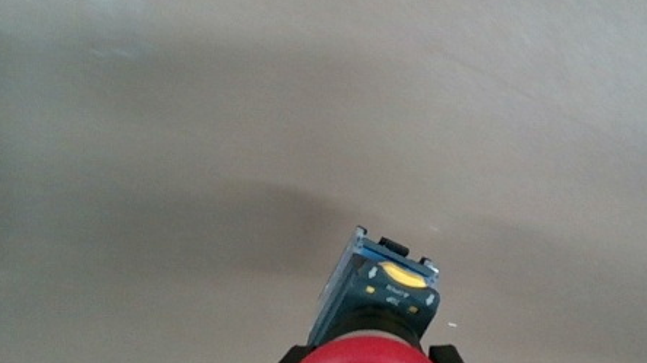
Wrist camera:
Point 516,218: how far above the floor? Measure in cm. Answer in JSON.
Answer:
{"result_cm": 0.0}
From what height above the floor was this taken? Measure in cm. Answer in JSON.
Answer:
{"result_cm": 25.7}
